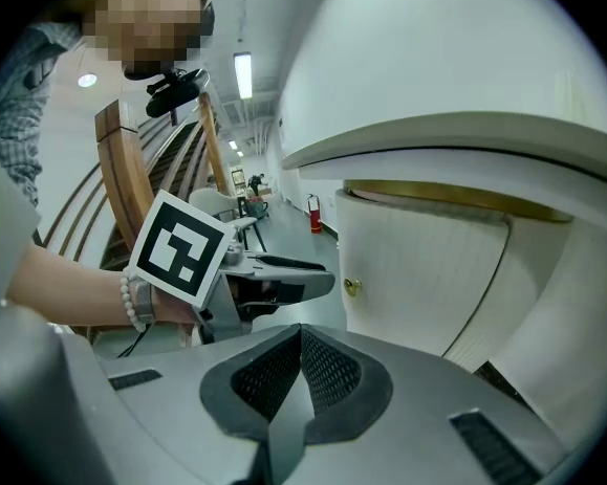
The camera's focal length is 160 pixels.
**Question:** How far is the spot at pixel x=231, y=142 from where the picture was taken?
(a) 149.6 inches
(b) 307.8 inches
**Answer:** a

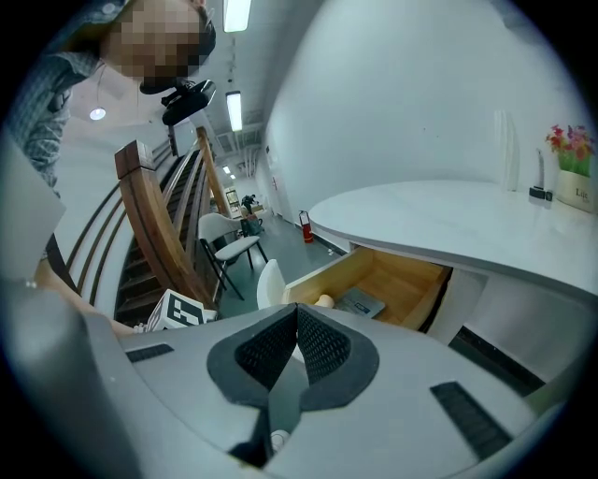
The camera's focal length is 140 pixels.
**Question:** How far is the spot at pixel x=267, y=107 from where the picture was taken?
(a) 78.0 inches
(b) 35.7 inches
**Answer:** a

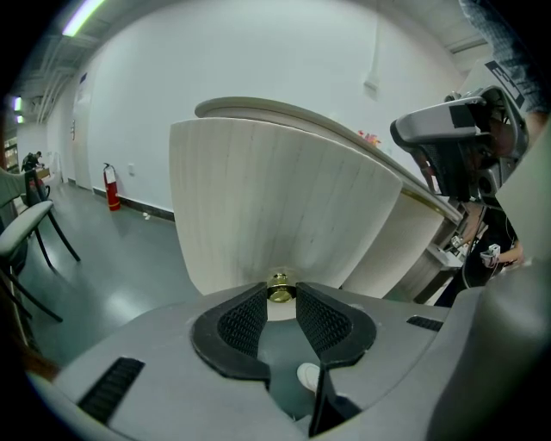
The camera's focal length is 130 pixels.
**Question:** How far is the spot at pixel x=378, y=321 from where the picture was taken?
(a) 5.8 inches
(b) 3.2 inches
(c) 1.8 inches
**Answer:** c

